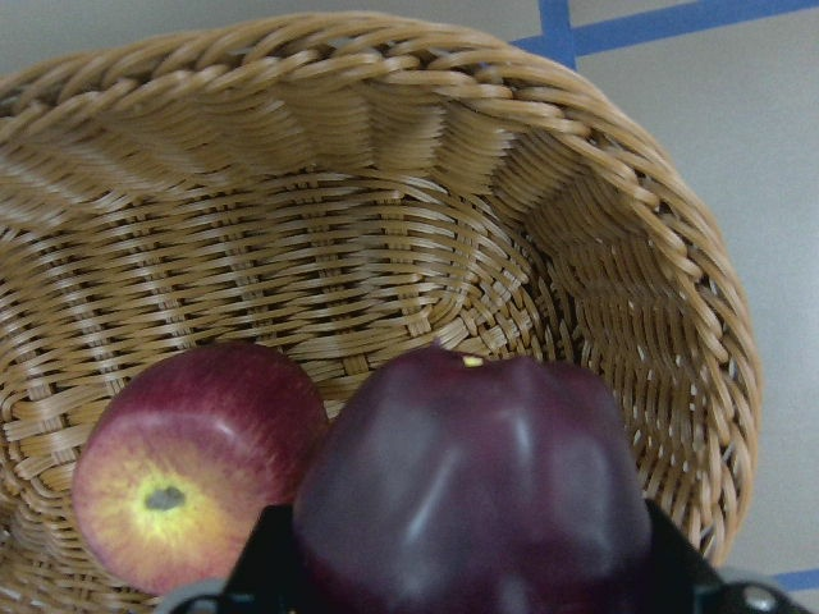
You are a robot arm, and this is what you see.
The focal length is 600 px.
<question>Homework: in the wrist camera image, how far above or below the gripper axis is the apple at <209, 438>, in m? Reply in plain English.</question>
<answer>A correction of 0.020 m up.</answer>
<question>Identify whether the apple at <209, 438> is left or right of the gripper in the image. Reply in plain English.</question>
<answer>For the apple at <209, 438>, it's left.</answer>
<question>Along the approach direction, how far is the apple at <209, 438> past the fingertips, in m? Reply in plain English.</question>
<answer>It's 0.008 m.</answer>
